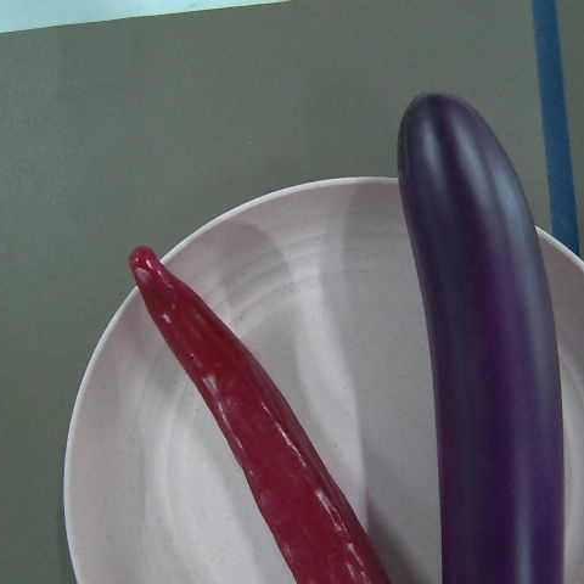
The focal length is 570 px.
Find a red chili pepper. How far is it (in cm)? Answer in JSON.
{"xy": [275, 432], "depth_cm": 21.6}
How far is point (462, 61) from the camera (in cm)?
24.9
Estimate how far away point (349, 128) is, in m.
0.253
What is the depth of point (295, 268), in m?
0.234
